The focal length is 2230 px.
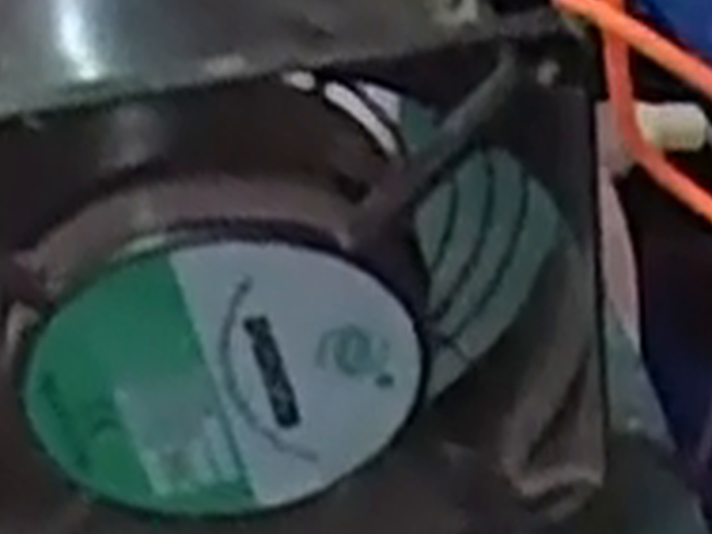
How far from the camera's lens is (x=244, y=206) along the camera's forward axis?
333mm

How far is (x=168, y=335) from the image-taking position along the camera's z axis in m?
0.339

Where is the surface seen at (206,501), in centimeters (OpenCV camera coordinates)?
(-2.4, 3.8, 36.8)

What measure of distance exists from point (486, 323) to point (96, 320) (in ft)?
0.312

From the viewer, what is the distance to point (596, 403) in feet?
1.196

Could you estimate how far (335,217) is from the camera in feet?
1.091

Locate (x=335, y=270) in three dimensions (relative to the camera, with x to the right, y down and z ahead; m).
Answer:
(-0.003, 0.001, 0.334)

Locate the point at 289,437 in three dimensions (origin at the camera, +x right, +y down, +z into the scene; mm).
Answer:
(-10, 27, 359)

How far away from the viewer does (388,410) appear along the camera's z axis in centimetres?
35.9

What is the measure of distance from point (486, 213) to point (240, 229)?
6.9cm

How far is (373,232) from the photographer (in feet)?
1.089

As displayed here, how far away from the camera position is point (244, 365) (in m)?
0.346

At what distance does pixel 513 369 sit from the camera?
1.250ft

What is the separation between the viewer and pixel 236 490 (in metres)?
0.366
